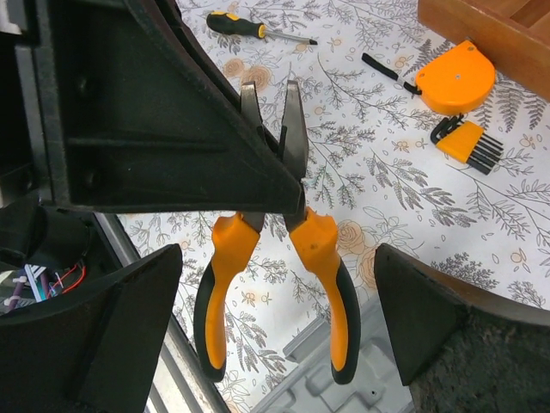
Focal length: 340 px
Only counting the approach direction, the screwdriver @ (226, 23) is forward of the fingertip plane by 36.2 centimetres.
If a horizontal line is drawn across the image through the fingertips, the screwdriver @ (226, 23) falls above it.
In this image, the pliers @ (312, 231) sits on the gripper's right.
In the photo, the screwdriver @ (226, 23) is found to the left of the gripper.
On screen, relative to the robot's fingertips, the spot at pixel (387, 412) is lower.
